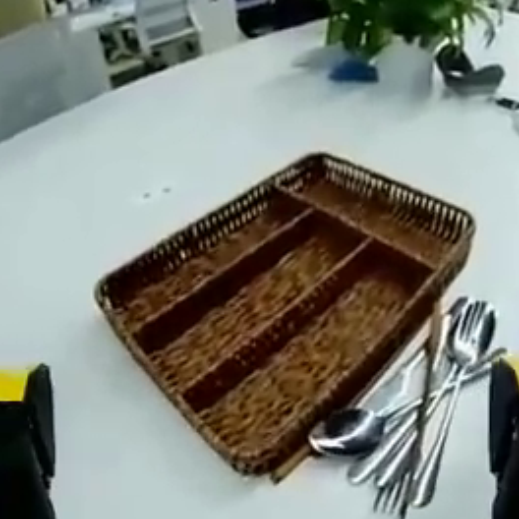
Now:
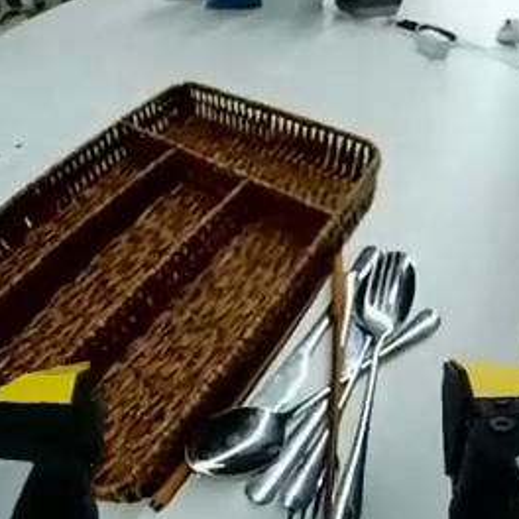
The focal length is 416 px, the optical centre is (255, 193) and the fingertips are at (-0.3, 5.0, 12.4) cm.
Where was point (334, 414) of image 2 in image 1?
[422, 420]
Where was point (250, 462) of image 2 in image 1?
[358, 447]
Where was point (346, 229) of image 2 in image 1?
[446, 281]
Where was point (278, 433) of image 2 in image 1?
[378, 430]
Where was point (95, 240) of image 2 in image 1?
[243, 275]
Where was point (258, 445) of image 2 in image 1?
[363, 436]
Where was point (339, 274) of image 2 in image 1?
[437, 316]
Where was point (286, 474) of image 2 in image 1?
[381, 462]
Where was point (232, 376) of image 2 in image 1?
[349, 386]
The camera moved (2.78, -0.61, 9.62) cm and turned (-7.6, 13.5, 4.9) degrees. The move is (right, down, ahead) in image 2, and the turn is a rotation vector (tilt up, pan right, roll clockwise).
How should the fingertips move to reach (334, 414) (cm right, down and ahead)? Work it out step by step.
Match in image 1: (422, 420)
Lens distortion: too large to triangulate
Depth by eye ≈ 23.5 cm
Right of the camera ≈ 5.0 cm
Down from the camera ≈ 14.2 cm
Offset = (right, down, depth) - fingertips = (5.0, 14.2, 23.5) - (-0.3, 5.0, 12.4) = (5.3, 9.2, 11.1) cm
Between the fingers? no
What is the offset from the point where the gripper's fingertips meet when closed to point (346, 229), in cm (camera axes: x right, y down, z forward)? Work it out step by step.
Match in image 1: (446, 281)
Lens distortion: too large to triangulate
Depth by eye ≈ 33.6 cm
Right of the camera ≈ 7.5 cm
Down from the camera ≈ 3.0 cm
Offset = (right, down, depth) - fingertips = (7.5, 3.0, 33.6) - (-0.3, 5.0, 12.4) = (7.8, -2.0, 21.2) cm
Between the fingers? no
